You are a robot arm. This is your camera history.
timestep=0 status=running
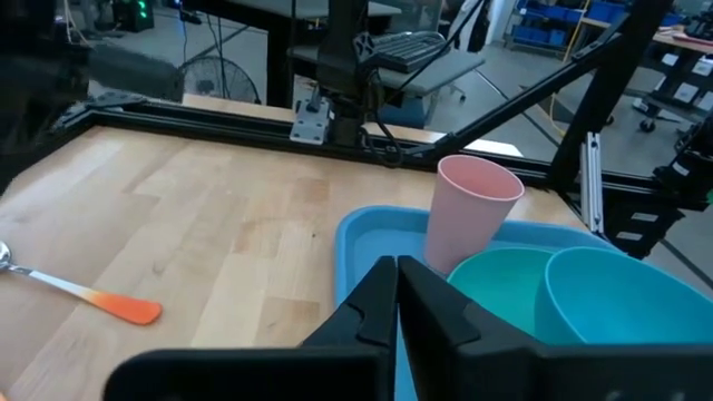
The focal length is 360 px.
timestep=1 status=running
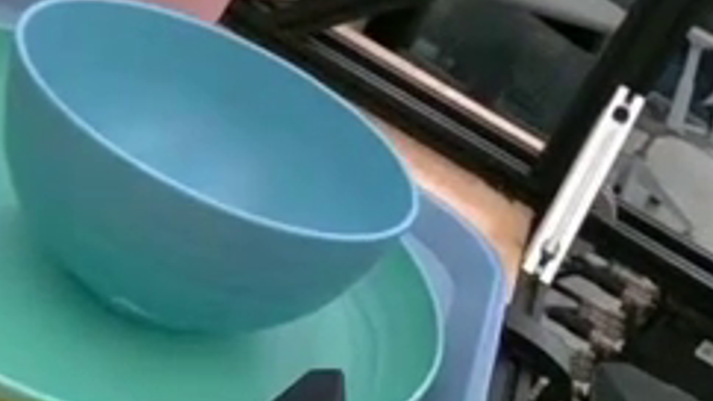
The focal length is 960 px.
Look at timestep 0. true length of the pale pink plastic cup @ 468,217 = 12.1 cm.
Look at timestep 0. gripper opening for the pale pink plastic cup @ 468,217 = 6.9 cm.
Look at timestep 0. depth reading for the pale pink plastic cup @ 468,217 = 33.2 cm.
